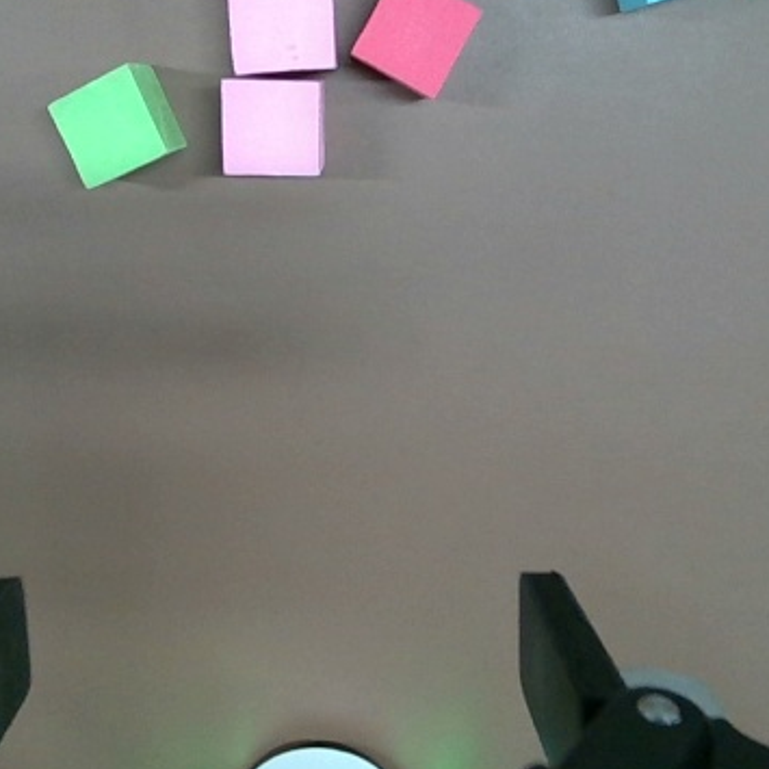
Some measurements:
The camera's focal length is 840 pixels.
What left-right shift would put the TCP in line with the green block? Use m. Number only. Positive means right.
Answer:
-0.122
What left-right shift would put the TCP in line with the pink cube at pixel (x=419, y=29)? Use m. Number only. Use signs: + is right.
Answer:
0.069
how far do I still have to push forward to be even with the pink cube at pixel (x=419, y=29)
Use m. Number only.
Answer:
0.370
Along the approach direction, how far must the gripper still advance to reach the green block? Use m. Number only.
Answer:
0.386
how far is the pink cube at pixel (x=419, y=29) off the gripper line vertically in the hand cam
Use m. Number only. Count down as positive.
Answer:
-0.173
